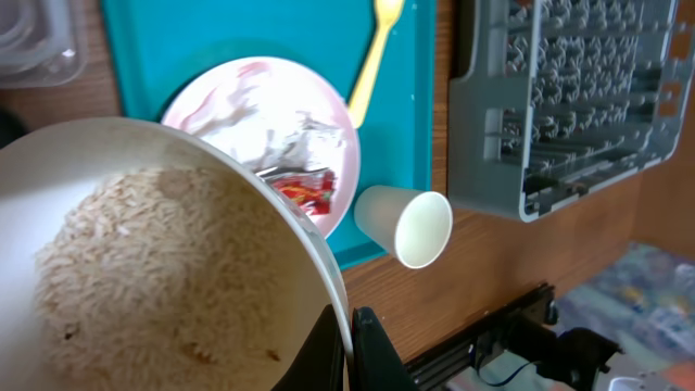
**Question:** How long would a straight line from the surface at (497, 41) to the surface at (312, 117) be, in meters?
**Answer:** Around 0.22 m.

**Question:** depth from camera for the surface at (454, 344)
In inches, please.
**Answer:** Around 22 in.

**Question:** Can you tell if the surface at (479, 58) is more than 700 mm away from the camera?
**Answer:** No.

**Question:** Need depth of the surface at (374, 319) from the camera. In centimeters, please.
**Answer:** Around 8 cm.

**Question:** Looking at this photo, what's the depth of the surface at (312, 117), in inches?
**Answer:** Around 13 in.

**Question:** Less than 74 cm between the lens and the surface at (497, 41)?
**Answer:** Yes.

